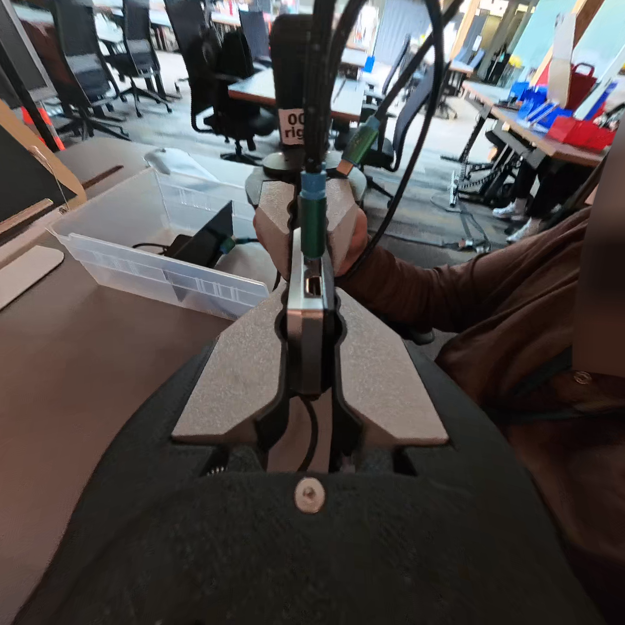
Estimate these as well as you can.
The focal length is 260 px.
- Along the viewing direction, how far away is the point at (391, 65)? Round it.
- 185 in
- Tell me which of the point at (146, 238) and the seated green plug seen at (312, 223) sits nearer to the lens.
- The seated green plug seen at (312, 223)
- Length of the straight line joining the seated green plug seen at (312, 223) and the empty port seen at (312, 287)? Round it.
- 1 in
- The empty port seen at (312, 287) and the point at (461, 416): which of them is farther from the lens?
- The empty port seen at (312, 287)
- Compare the depth of the point at (229, 408) and the switch seen at (304, 333); which is closer to the camera?
- The point at (229, 408)
